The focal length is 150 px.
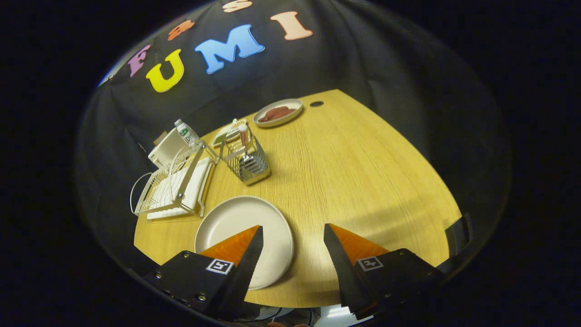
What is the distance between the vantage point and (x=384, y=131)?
300mm

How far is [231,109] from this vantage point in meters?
0.739

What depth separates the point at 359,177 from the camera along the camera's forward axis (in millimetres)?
243

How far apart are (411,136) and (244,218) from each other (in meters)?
0.902

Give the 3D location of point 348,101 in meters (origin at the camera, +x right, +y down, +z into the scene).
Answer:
(0.196, -0.282, 0.461)

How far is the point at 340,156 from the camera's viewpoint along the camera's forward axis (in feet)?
0.964

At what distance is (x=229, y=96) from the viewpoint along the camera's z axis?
2.230 feet

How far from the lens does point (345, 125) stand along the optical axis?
0.364 m

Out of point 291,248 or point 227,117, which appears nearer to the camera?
point 291,248

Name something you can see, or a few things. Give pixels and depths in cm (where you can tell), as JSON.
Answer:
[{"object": "bottle", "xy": [186, 132], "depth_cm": 48.3}, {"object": "white wire dish rack", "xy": [174, 186]}, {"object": "small dish", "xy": [227, 134], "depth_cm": 55.0}, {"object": "round off-white plate", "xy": [236, 222], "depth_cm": 25.0}, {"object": "white box", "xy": [165, 147]}, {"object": "wooden table", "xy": [354, 181], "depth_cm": 24.2}]

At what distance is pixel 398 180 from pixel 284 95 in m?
0.744

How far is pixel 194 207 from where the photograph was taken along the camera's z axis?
0.999 feet

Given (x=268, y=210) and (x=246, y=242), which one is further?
(x=268, y=210)

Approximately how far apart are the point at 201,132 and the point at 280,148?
0.744 meters

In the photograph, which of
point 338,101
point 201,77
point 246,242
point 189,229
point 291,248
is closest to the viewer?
point 246,242

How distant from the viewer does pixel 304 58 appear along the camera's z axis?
1.833 ft

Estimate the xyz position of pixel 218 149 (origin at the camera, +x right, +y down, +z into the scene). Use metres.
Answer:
(-0.291, -0.088, 0.509)

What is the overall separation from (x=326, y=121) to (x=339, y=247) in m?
0.382
